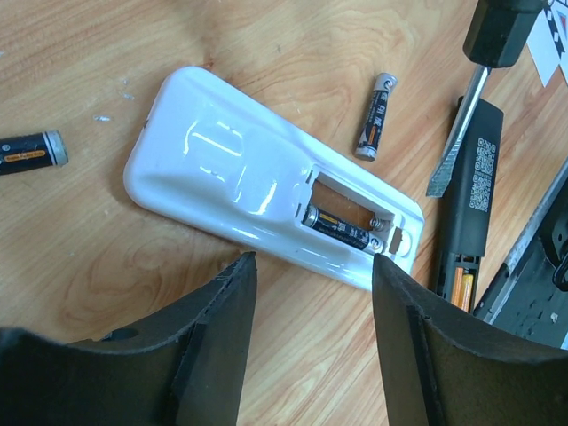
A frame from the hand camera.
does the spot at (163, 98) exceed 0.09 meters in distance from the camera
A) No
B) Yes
B)
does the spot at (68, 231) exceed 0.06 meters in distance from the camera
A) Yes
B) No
A)
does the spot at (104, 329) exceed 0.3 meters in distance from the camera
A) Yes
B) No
B)
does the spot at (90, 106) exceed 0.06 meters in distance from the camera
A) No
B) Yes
B)
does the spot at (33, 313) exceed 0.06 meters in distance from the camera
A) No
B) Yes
B)
